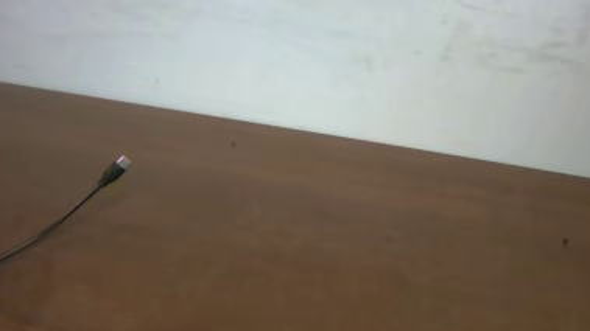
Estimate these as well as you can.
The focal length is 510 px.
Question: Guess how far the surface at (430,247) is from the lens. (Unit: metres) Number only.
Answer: 0.426

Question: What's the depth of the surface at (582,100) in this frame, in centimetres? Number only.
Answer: 54.5

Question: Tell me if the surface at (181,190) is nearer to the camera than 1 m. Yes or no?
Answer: yes

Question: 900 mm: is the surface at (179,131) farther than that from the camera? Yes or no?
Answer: no

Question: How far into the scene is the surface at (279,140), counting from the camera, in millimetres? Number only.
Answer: 613

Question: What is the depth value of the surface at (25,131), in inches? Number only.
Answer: 23.6

